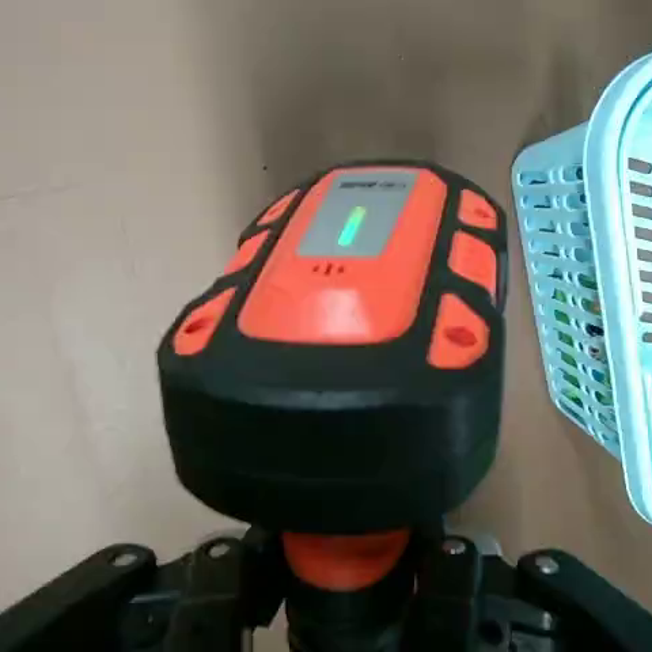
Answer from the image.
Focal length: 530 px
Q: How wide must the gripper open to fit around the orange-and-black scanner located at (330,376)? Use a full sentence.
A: From the image, the width of the orange-and-black scanner located at (330,376) is estimated at 5.8 cm.
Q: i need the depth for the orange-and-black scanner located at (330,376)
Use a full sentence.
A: Looking through the camera, the orange-and-black scanner located at (330,376) is about 8.0 cm away.
